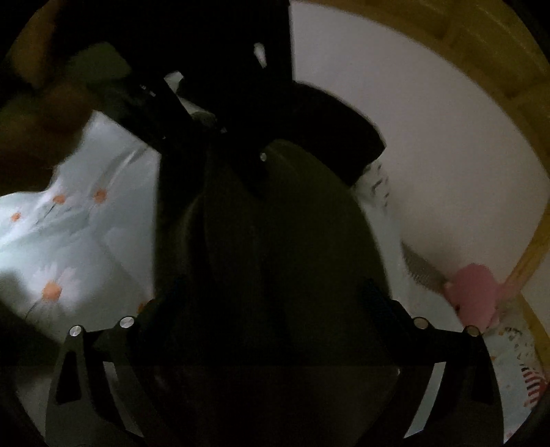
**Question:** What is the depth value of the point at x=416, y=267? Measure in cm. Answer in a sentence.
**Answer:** In this image, the depth of the point at x=416, y=267 is roughly 62.2 centimetres.

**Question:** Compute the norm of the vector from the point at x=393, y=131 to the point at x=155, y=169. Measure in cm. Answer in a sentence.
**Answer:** Taking depth into account, the point at x=393, y=131 and the point at x=155, y=169 are 82.0 centimetres apart.

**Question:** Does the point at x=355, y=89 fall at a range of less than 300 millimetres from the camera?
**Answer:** No.

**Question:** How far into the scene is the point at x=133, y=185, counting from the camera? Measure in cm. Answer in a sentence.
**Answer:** The distance between the lens and the point at x=133, y=185 is 20.1 centimetres.

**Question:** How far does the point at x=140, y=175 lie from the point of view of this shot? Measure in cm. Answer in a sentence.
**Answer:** From the viewpoint of this photo, the point at x=140, y=175 is 20.7 centimetres away.

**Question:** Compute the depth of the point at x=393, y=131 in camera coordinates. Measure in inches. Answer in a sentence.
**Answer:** In camera coordinates, the point at x=393, y=131 has a depth of 26.9 inches.

